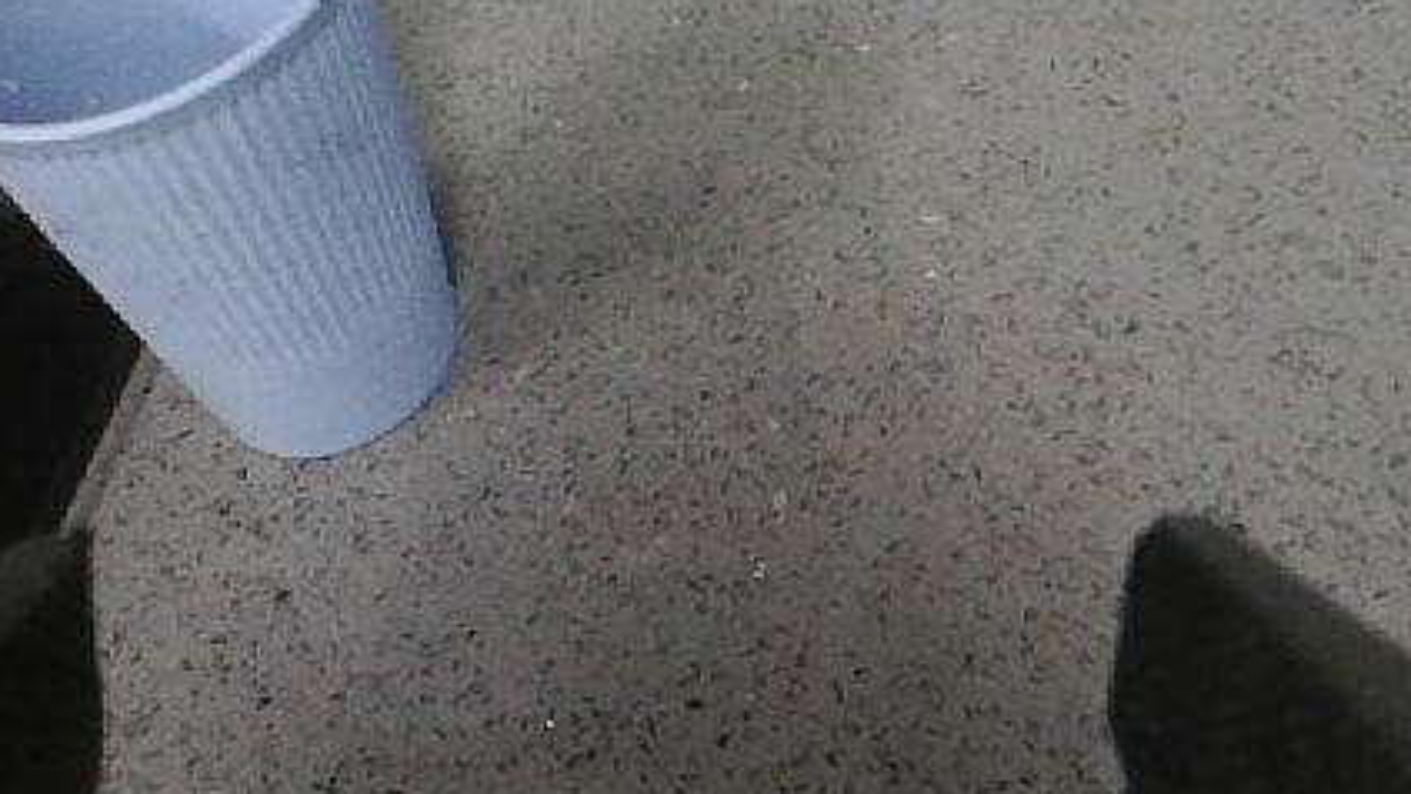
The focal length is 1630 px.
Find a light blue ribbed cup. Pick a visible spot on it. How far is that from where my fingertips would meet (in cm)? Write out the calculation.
Where the fingertips would meet: pixel (632, 646), depth ≈ 11.7 cm
Light blue ribbed cup: pixel (155, 55), depth ≈ 33.7 cm
Ahead = object depth − fingertip depth = 33.7 − 11.7 = 22.0 cm
Right of the fingertips ≈ -9.7 cm
Down from the fingertips ≈ -6.2 cm
Distance = √(ahead² + right² + down²) = √(22.0² + (-9.7)² + (-6.2)²) = 24.8 cm
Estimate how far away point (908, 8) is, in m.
0.403
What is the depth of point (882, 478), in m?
0.307
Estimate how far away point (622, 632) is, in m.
0.297
